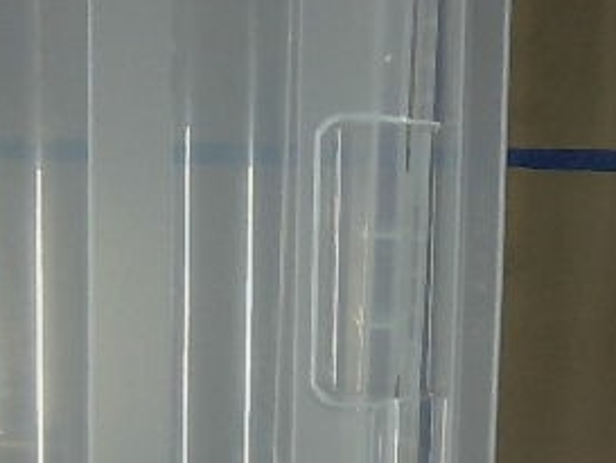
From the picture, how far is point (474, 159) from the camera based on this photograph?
1.020 feet

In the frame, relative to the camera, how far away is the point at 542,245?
1.594ft

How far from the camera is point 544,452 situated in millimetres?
499

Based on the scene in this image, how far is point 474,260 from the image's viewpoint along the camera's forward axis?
0.32 m

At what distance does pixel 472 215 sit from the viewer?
31.4 centimetres

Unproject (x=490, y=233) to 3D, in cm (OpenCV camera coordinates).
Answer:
(5.5, 0.1, 31.5)

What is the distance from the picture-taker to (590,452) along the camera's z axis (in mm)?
499

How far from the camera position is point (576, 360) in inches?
19.40

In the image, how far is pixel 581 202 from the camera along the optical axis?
48.3 cm

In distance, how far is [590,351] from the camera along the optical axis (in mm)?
492
